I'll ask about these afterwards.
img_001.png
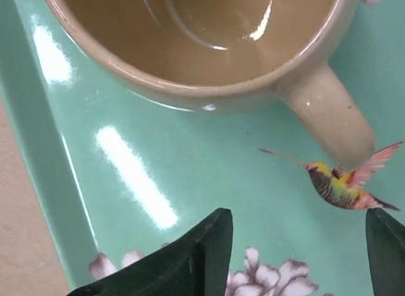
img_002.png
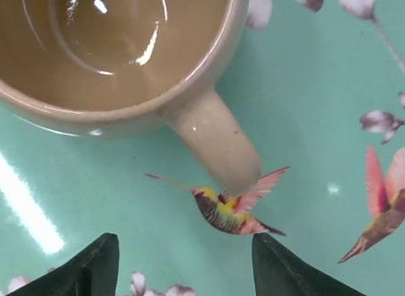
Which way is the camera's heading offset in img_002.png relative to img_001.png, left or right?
Right.

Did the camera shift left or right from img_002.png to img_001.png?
Left.

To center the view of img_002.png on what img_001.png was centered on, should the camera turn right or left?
Left.

